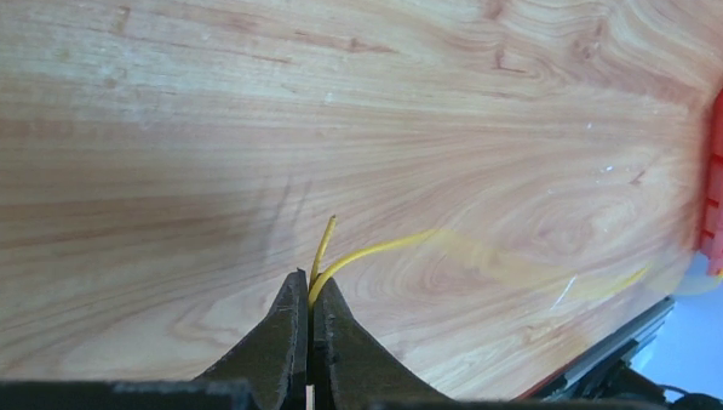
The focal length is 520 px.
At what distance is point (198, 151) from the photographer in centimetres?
12.2

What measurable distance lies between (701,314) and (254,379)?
3.358 ft

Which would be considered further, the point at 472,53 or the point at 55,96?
the point at 472,53

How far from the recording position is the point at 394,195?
0.189m

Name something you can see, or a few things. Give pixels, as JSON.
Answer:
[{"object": "yellow wire", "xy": [376, 249]}]

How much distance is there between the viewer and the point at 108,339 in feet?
0.414

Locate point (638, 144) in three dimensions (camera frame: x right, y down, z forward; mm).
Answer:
(186, -40, 370)

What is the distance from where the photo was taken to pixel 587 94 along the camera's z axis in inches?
10.69

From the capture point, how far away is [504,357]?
0.377 m

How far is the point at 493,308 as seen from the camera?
0.315 m

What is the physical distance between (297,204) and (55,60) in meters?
0.078

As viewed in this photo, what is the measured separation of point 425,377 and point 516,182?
0.384 ft

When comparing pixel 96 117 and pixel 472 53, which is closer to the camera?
pixel 96 117

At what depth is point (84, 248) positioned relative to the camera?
11.1 cm

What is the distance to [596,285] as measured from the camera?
471 mm

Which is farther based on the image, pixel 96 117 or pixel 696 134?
pixel 696 134

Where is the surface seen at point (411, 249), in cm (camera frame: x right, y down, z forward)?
(2.0, 1.8, 21.5)

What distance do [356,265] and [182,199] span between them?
82mm
